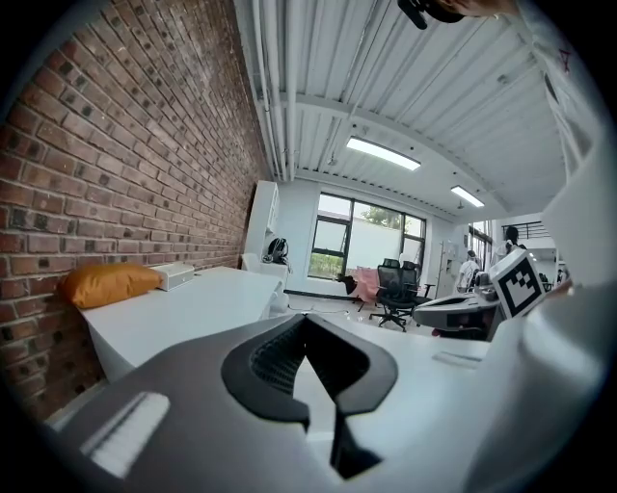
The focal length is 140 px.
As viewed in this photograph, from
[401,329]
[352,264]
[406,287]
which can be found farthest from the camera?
[352,264]

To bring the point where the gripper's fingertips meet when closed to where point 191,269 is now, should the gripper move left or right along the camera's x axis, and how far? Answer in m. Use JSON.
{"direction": "left", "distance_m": 0.652}

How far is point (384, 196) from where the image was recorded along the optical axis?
3.431m

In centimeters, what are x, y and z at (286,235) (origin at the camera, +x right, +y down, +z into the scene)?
(-39.4, -22.0, 320.4)

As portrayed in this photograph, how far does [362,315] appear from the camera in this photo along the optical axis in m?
2.439

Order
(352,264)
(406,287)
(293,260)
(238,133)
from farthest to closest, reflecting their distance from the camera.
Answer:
1. (352,264)
2. (293,260)
3. (406,287)
4. (238,133)

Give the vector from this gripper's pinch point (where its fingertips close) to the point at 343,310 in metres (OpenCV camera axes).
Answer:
(0.738, 1.197, 2.487)

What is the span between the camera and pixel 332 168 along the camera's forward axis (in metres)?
3.049

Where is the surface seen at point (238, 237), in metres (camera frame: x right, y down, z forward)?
(-0.839, -0.102, 1.763)

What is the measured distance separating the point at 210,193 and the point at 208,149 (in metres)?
0.325

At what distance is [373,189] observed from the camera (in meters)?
3.386

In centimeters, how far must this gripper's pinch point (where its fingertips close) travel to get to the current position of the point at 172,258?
98.0

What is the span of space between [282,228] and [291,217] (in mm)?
329

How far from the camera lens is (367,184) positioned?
337.2cm

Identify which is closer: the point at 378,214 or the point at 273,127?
the point at 273,127

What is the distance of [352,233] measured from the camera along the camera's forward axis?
3.664 metres

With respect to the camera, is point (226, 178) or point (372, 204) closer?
point (226, 178)

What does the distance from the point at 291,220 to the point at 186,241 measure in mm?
2524

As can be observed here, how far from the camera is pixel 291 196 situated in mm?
3253

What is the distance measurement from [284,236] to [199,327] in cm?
287.8

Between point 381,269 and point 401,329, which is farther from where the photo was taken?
point 381,269

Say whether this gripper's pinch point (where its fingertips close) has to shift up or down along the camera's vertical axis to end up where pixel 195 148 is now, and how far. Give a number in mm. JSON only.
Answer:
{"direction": "up", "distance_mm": 649}

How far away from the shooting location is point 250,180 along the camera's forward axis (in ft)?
5.748

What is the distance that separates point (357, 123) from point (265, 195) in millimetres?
1682

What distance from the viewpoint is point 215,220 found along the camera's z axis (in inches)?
44.93

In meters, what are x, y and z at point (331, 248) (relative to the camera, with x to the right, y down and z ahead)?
(0.663, 0.090, 3.599)

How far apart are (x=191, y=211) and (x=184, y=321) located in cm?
74.3
